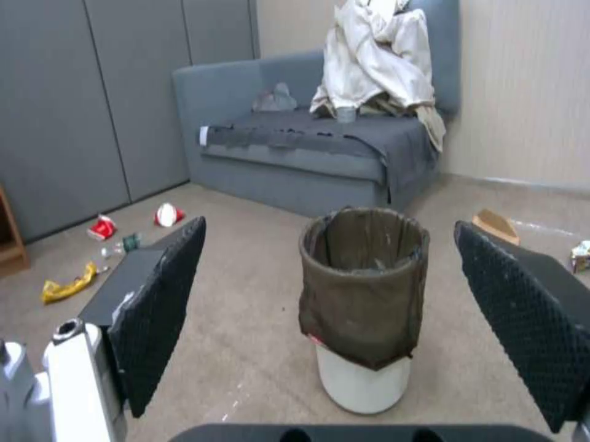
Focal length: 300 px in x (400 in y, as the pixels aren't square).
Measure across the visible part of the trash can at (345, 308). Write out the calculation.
True span ≈ 22.2 cm
Edge pixels: (299, 305), (421, 314)
Span in the image = sqrt((421 - 299)^2 + (314 - 305)^2) = 122 px
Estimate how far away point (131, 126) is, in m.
1.77
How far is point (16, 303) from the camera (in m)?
1.05
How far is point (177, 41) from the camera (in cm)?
187.1
